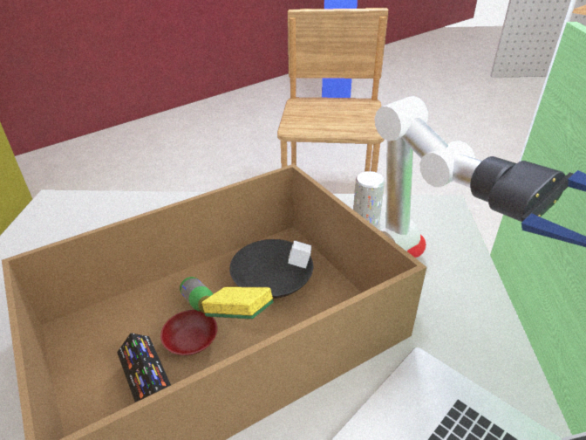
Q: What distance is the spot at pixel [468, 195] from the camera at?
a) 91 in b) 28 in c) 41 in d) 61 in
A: a
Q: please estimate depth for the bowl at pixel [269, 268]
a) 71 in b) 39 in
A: b
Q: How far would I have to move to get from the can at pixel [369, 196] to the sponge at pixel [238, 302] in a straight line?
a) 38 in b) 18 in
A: b
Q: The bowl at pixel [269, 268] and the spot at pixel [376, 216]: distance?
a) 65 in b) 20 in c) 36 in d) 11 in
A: d
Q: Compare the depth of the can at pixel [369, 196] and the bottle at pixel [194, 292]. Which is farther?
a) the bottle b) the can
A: b
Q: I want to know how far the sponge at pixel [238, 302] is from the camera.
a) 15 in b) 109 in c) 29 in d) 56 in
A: c
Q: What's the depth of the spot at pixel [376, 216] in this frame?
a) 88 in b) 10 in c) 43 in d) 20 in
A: c
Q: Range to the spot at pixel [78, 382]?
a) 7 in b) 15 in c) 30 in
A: c
